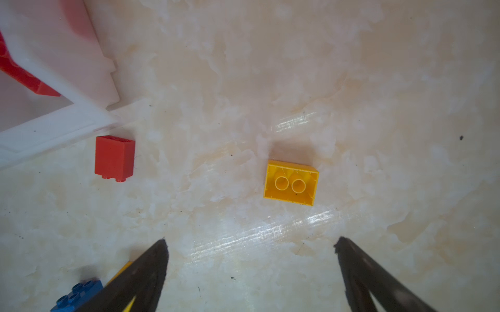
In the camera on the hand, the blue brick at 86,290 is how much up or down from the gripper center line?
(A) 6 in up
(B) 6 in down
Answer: B
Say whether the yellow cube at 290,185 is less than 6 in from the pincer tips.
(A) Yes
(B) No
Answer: A
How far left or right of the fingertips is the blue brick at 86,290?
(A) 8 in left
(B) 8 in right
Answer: A
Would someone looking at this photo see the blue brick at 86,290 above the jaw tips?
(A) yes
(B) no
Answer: B
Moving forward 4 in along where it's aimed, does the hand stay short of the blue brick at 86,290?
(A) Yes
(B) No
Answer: B
